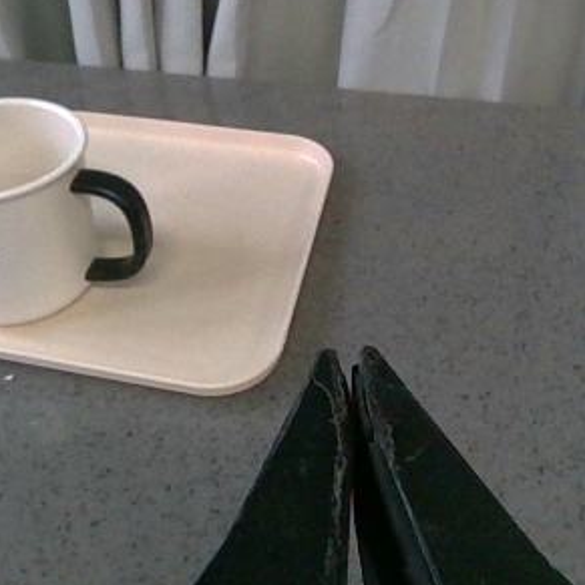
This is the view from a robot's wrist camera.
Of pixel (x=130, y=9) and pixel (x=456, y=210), pixel (x=456, y=210) is lower.
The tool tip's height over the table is 22 centimeters.
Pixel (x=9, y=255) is 6 centimeters above the table.
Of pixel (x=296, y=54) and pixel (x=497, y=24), pixel (x=497, y=24) is higher.
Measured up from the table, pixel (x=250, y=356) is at 0 centimeters.
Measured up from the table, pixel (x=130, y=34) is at 4 centimeters.
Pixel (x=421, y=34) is 6 centimeters above the table.
